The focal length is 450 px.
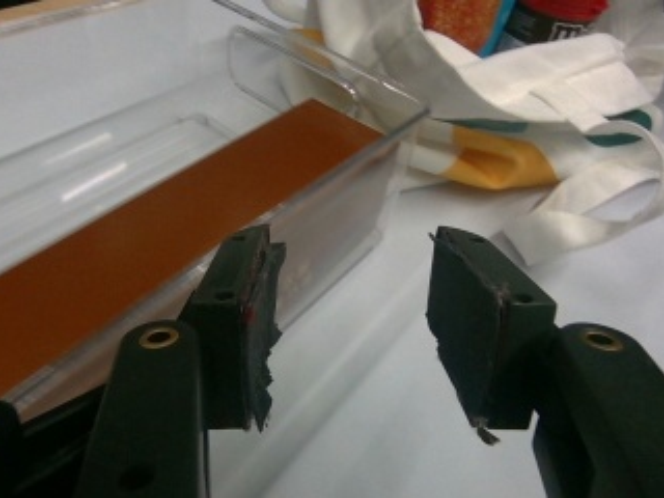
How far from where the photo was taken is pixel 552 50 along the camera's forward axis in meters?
0.255

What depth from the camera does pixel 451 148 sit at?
0.245 m

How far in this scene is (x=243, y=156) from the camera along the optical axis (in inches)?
6.67

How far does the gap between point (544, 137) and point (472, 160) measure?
0.147 ft

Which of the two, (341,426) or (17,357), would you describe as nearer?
(17,357)

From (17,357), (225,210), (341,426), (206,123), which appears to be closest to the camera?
(17,357)

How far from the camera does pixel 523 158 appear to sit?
0.803 ft

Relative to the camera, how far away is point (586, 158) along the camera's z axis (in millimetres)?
281

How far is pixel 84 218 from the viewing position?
0.218m

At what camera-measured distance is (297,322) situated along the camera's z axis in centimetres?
19.6

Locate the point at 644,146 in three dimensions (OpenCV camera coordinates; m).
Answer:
(0.205, -0.067, 0.303)

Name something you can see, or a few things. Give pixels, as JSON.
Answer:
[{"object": "clear tray", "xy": [328, 196]}]

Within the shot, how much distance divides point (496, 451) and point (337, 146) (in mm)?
132

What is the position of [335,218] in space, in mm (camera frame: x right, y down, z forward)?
(1, -11, 172)

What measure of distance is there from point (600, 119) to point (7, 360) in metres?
0.268

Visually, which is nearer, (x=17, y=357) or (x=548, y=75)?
(x=17, y=357)

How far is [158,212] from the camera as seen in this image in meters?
0.145

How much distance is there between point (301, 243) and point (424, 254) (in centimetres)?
9.4
